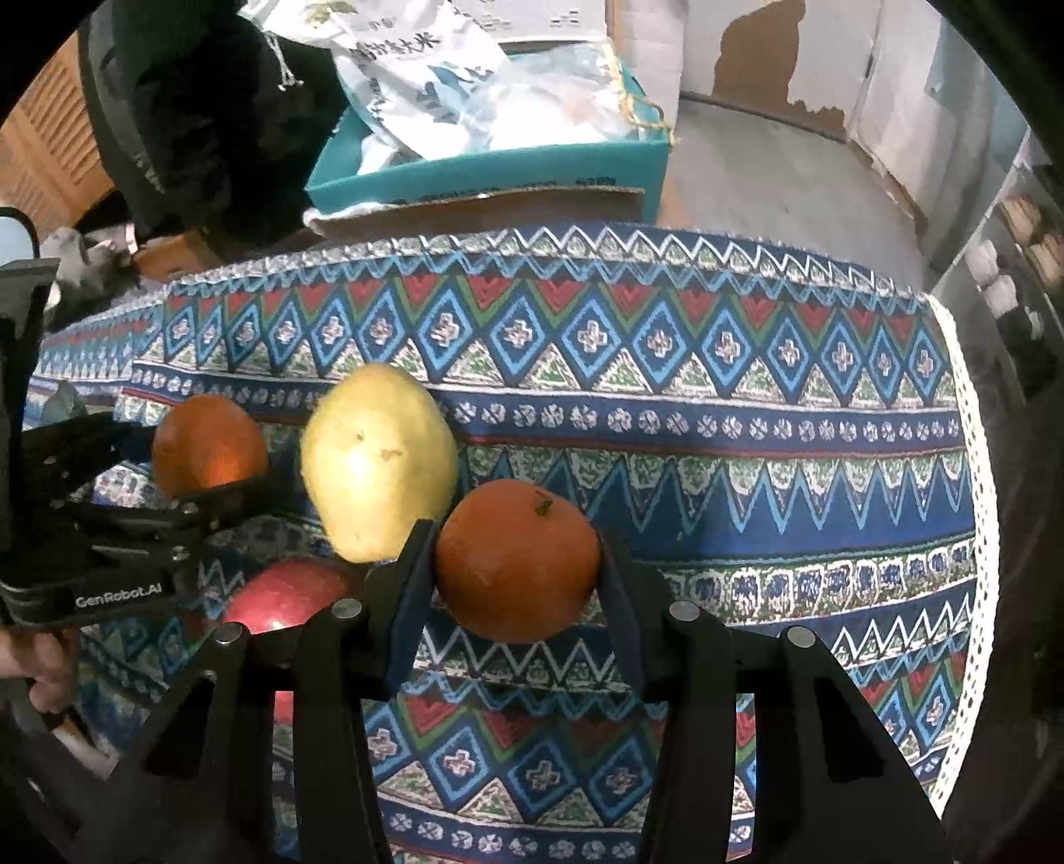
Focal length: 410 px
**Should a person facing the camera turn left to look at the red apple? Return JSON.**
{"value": "no"}

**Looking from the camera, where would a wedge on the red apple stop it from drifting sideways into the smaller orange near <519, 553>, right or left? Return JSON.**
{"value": "right"}

